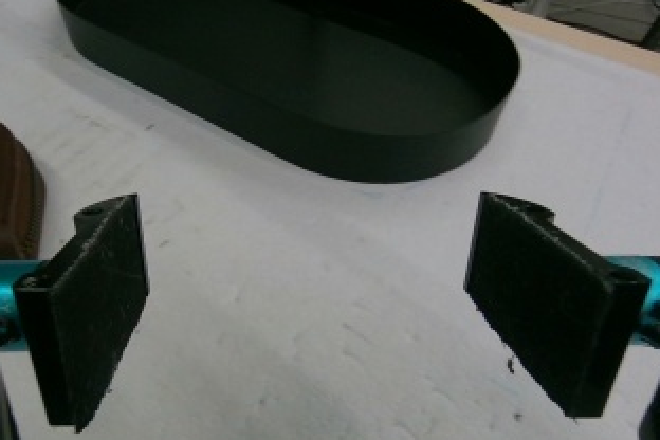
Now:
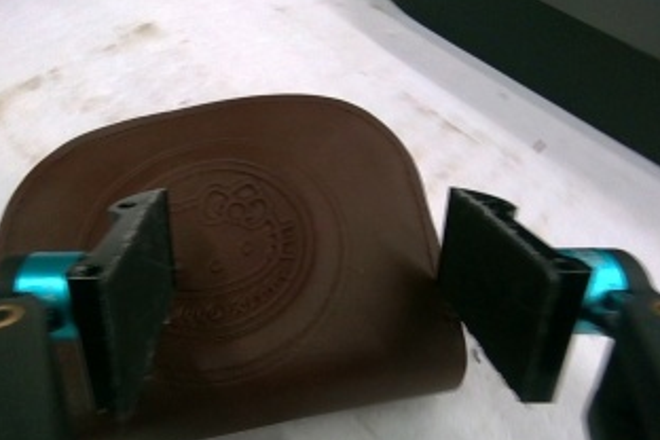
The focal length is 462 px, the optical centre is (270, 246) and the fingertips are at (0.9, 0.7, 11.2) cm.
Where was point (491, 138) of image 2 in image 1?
[120, 126]
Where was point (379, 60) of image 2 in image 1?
[59, 90]
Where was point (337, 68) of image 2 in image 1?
[27, 99]
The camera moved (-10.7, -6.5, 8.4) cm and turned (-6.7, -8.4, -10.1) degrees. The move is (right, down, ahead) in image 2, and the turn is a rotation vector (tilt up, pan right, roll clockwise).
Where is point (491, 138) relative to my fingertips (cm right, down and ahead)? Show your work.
In image 1: (120, 126)
Lens distortion: small
With the camera's turn undone = (120, 126) rotated by (6.7, 8.4, 10.1) degrees = (215, 52)
Shift in x = 215 − 491 = -276 px
Pixels from centre = 215 − 270 = -55 px
Depth = (focal length × move right − pixels from centre × move ahead) ÷ shift = (462 × (-10.7) − (-55) × 8.4) ÷ (-276) = (-4943.4 − (-462)) ÷ (-276) = -4481.4 ÷ (-276) = 16.2 cm
Right of the camera = (x − centre x) × depth ÷ focal length = (491 − 270) × 16.2 ÷ 462 = 7.7 cm
Down from the camera = (y − centre y) × depth ÷ focal length = (138 − 246) × 16.2 ÷ 462 = -3.8 cm
From the fingertips = (right, down, depth) − fingertips = (7.7, -3.8, 16.2) − (0.9, 0.7, 11.2) = (6.8, -4.5, 5.0) cm
Between the fingers? no
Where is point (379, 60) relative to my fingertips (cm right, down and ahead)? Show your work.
In image 1: (59, 90)
Lens distortion: small
With the camera's turn undone = (59, 90) rotated by (6.7, 8.4, 10.1) degrees = (162, 8)
Shift in x = 162 − 379 = -217 px
Pixels from centre = 162 − 270 = -108 px
Depth = (focal length × move right − pixels from centre × move ahead) ÷ shift = (462 × (-10.7) − (-108) × 8.4) ÷ (-217) = (-4943.4 − (-907.2)) ÷ (-217) = -4036.2 ÷ (-217) = 18.6 cm
Right of the camera = (x − centre x) × depth ÷ focal length = (379 − 270) × 18.6 ÷ 462 = 4.4 cm
Down from the camera = (y − centre y) × depth ÷ focal length = (60 − 246) × 18.6 ÷ 462 = -7.5 cm
From the fingertips = (right, down, depth) − fingertips = (4.4, -7.5, 18.6) − (0.9, 0.7, 11.2) = (3.5, -8.2, 7.4) cm
Between the fingers? no
